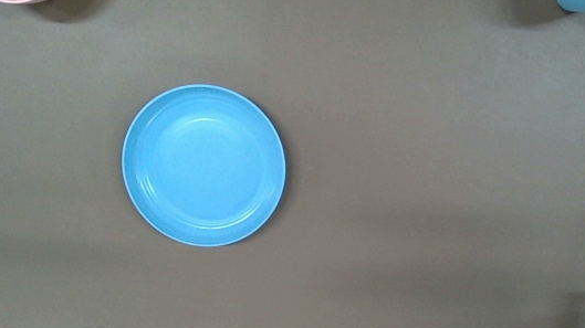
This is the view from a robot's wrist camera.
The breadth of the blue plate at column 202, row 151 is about 8 inches.
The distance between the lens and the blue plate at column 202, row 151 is 21 inches.
